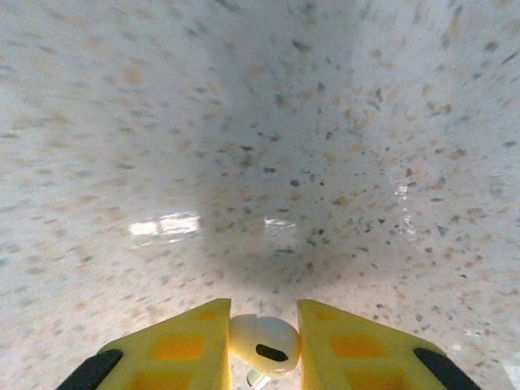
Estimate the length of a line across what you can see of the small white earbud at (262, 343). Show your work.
Physical size ≈ 1.8 cm
Edge pixels: (238, 357), (292, 327)
Apparent size = sqrt((292 - 238)^2 + (357 - 327)^2) = 62 px
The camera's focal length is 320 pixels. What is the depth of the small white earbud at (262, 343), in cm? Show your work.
Depth = focal length * physical size / apparent size = 320 * 1.8 / 62 = 9.3 cm
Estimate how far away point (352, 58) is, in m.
0.070
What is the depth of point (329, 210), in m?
0.088
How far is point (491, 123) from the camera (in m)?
0.074
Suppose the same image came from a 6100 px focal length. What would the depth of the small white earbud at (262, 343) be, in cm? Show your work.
Depth = focal length * physical size / apparent size = 6100 * 1.8 / 62 = 177.1 cm
